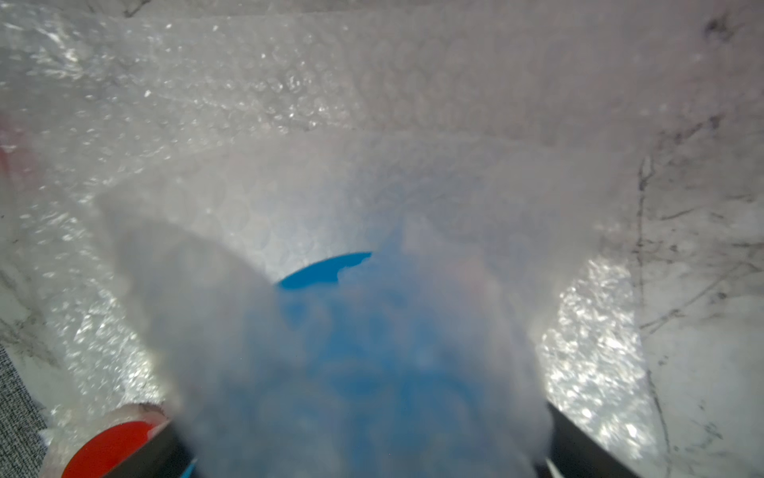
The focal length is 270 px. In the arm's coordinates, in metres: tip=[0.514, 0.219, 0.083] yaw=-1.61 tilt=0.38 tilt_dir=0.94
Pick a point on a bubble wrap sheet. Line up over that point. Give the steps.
Bubble wrap sheet: at (120, 95)
Going straight down, the gripper lands at: (409, 299)
Offset right in the image: about -0.202 m
Offset up in the image: about 0.111 m
Image right, in the arm's axes = (cos(yaw), sin(yaw)) = (cos(-1.61), sin(-1.61)) = (-0.039, -0.999)
Image up, in the arm's axes = (-sin(yaw), cos(yaw)) = (0.999, -0.039)
Move = offset right * image right + offset up * image up = -0.202 * (-0.039, -0.999) + 0.111 * (0.999, -0.039) = (0.119, 0.197) m
Goal = tip + move = (0.514, 0.219) + (0.119, 0.197) = (0.633, 0.416) m
Distance to move = sqrt(0.119^2 + 0.197^2) = 0.230 m
Lined up to begin with (within 0.02 m)? 0.230 >= 0.02, so no
